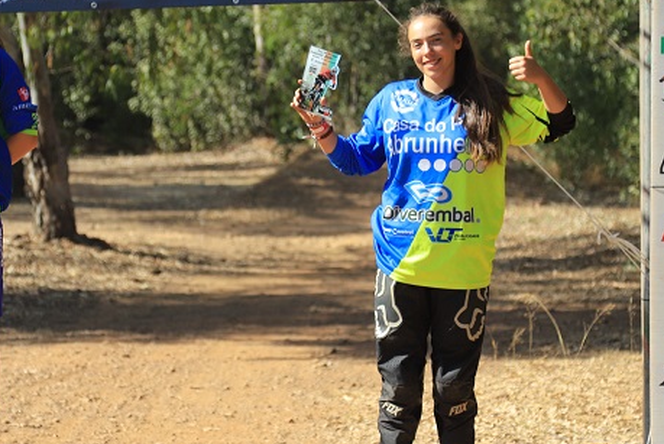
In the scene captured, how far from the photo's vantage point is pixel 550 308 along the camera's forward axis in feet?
44.9

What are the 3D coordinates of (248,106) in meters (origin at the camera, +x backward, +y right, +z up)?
(-33.57, -1.99, 2.75)

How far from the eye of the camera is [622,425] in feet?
27.2

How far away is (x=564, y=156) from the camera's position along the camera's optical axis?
25069mm

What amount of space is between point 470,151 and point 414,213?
0.28 meters

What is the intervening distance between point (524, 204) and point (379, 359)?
19014 mm

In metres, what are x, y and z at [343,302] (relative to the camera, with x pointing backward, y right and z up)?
(-14.26, 0.12, -0.81)

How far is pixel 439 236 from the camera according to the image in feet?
15.8

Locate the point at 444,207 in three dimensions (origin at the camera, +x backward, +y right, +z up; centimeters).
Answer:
(-483, 38, 5)

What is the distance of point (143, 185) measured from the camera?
27389mm

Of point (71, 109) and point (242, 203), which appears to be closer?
point (242, 203)

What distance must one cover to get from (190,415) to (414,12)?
4417 mm

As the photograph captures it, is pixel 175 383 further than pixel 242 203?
No

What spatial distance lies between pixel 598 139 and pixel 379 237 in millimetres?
19572

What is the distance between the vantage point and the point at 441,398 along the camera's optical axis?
4.90m

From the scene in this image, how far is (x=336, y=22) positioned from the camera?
27265mm

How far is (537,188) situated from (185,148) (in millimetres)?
13091

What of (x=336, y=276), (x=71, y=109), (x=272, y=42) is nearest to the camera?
(x=336, y=276)

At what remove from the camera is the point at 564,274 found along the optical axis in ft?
53.1

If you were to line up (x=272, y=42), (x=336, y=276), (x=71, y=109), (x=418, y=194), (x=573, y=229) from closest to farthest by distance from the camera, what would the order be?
(x=418, y=194) → (x=336, y=276) → (x=573, y=229) → (x=272, y=42) → (x=71, y=109)

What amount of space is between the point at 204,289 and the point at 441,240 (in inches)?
420

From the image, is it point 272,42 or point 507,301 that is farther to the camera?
point 272,42

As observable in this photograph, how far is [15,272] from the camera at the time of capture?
1521 cm
